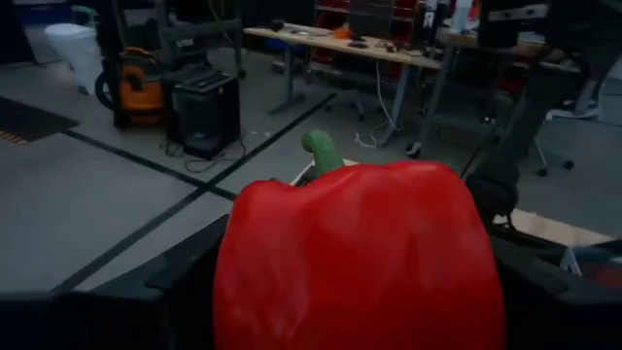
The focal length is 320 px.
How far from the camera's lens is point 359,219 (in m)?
0.067

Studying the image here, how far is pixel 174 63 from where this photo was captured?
2.988 metres

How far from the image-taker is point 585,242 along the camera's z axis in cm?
62.8

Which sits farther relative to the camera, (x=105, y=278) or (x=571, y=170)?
(x=571, y=170)

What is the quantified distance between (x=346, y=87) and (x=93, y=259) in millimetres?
2998

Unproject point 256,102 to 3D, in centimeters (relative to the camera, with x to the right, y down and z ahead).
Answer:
(-60.4, -79.3, 331.2)

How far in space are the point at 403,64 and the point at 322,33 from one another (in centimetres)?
86.6

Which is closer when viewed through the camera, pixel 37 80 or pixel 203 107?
pixel 203 107

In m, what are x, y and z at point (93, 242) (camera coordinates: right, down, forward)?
(-1.146, 0.337, 1.626)

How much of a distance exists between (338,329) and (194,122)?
241.6 cm

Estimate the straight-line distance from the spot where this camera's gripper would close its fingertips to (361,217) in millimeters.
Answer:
44

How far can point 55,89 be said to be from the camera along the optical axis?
10.598 ft

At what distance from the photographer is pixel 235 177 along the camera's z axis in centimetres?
217.8

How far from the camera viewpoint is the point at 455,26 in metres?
2.040

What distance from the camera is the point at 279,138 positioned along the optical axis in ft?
8.848

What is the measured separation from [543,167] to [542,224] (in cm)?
232.1

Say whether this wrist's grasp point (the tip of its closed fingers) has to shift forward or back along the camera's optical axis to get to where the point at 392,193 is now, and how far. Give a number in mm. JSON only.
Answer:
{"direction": "back", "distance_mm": 38}

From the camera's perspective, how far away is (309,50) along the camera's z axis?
3.646 m

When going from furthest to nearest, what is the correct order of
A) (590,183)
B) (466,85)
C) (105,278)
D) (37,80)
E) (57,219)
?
(37,80) → (466,85) → (590,183) → (57,219) → (105,278)

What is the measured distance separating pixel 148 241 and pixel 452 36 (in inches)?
86.49

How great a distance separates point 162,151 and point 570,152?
11.415ft

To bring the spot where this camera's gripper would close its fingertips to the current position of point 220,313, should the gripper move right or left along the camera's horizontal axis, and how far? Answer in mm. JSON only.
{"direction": "left", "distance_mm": 31}

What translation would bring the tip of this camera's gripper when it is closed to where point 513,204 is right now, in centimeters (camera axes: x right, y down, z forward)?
(34.0, 2.7, 43.6)

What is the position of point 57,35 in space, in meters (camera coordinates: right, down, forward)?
(-2.313, -1.289, 2.818)

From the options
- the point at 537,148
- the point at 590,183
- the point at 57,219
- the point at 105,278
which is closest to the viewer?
the point at 105,278

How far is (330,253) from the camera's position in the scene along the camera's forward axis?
0.064 m
